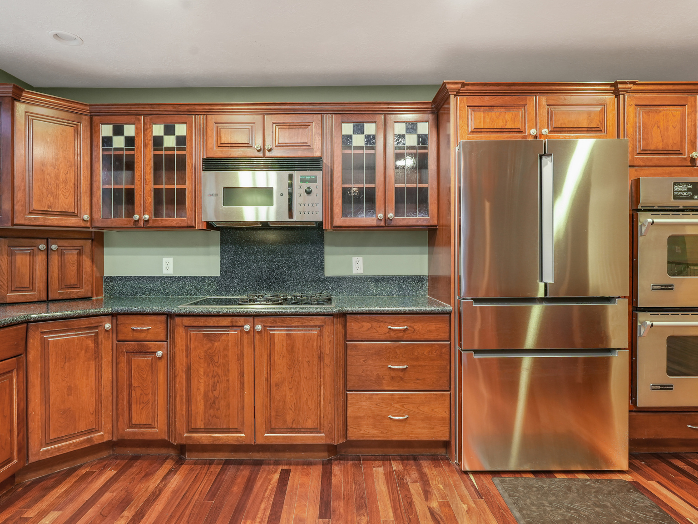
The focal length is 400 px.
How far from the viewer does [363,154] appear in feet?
8.34

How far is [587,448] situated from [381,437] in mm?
1087

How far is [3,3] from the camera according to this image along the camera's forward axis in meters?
1.85

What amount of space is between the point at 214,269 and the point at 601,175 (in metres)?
2.44

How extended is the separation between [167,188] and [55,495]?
1.75 meters

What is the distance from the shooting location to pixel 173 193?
8.25ft

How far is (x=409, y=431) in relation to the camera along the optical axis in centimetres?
227

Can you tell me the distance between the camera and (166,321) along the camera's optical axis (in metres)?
2.23

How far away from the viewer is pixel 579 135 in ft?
7.60

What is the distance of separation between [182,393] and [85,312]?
2.26 feet

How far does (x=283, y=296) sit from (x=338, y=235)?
594 mm

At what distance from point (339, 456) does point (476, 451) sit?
2.50 feet

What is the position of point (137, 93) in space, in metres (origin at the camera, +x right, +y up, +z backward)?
(-1.52, 1.20, -2.79)

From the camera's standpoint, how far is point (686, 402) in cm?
231

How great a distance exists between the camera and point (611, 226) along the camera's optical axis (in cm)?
214

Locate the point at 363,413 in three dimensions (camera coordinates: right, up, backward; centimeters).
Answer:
(8, -86, -227)

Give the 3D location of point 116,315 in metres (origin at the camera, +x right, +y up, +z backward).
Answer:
(-1.33, -0.30, -2.22)

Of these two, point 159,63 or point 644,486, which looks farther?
point 159,63

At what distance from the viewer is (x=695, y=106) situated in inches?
92.9
